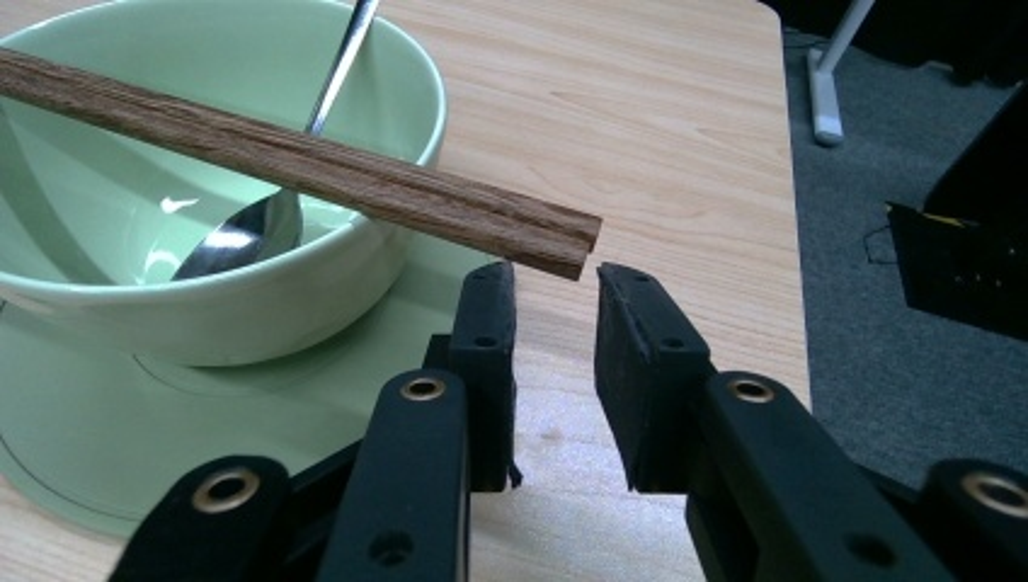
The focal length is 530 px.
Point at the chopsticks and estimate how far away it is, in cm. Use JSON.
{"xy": [301, 163], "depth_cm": 9.6}
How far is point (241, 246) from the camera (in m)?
0.150
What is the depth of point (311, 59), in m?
0.175
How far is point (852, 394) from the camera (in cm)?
93.0
